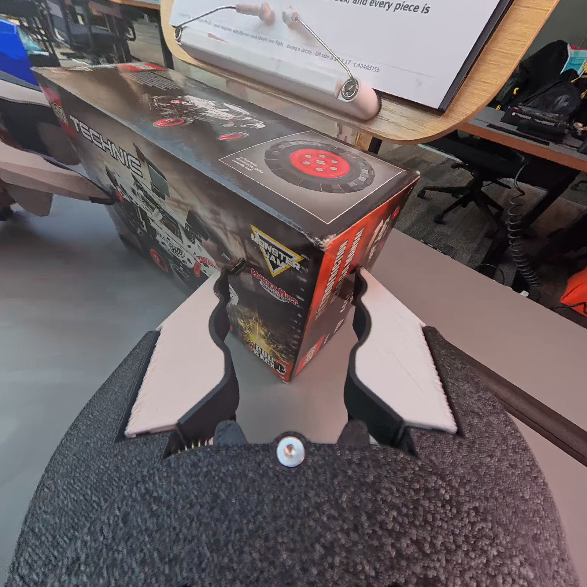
<question>Which has the lower depth value, the spot at pixel (584, 195) or the box at (190, 133)? Use a full sentence.</question>
<answer>Comparing the spot at pixel (584, 195) with the box at (190, 133), the nearer to the camera is the box at (190, 133).</answer>
<question>Which has the lower depth value, the spot at pixel (111, 84) or the black strip at (540, 422)? Use a full sentence.</question>
<answer>Comparing the spot at pixel (111, 84) with the black strip at (540, 422), the nearer to the camera is the spot at pixel (111, 84).</answer>
<question>Which has the lower depth value, the spot at pixel (558, 326) or the spot at pixel (69, 265)? Use a full sentence.</question>
<answer>Comparing the spot at pixel (558, 326) with the spot at pixel (69, 265), the nearer to the camera is the spot at pixel (69, 265).</answer>
<question>Which has the lower depth value, the spot at pixel (74, 73) or the spot at pixel (193, 183)? Use a full sentence.</question>
<answer>Comparing the spot at pixel (74, 73) with the spot at pixel (193, 183), the nearer to the camera is the spot at pixel (193, 183).</answer>
<question>If I'm looking through this camera, how far away is the spot at pixel (313, 263)? (Unit: cm) Use a full sentence.</question>
<answer>From where the picture was taken, the spot at pixel (313, 263) is about 9.4 cm away.</answer>
<question>Estimate the real-world distance between the box at (190, 133) and the black strip at (540, 422). (Unit: cm) Use a full sentence.</question>
<answer>Measured point to point, the box at (190, 133) and the black strip at (540, 422) are 32.6 cm apart.</answer>
<question>Checking: how far is the spot at pixel (111, 84) from the spot at pixel (74, 73)? (Unit: cm) Use a full sentence.</question>
<answer>Measured point to point, the spot at pixel (111, 84) and the spot at pixel (74, 73) are 3.0 cm apart.</answer>
